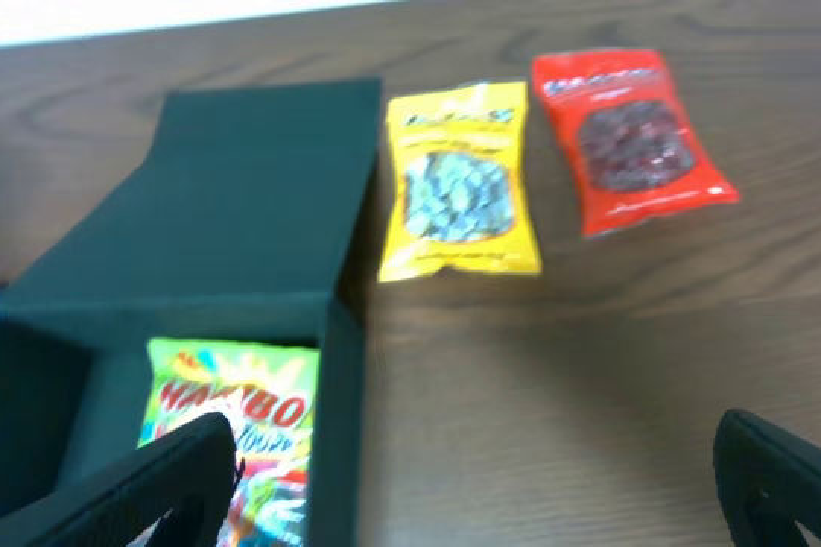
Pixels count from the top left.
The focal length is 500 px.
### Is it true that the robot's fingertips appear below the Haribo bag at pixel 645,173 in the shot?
yes

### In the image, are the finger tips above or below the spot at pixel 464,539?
above

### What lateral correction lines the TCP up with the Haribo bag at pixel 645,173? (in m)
right by 0.126 metres

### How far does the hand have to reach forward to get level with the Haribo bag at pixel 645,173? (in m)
0.280 metres

